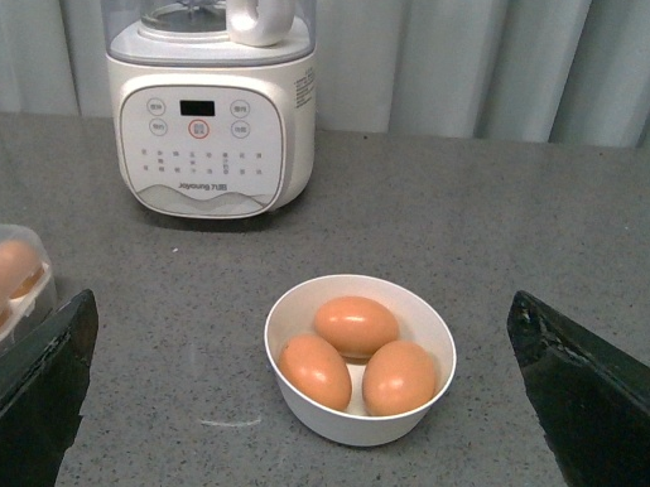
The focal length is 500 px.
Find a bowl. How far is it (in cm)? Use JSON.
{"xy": [350, 427], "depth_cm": 29.0}
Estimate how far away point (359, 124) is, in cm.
73.6
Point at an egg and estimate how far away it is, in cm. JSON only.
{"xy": [308, 361], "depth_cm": 31.5}
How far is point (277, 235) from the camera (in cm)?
50.5
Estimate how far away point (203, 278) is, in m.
0.451
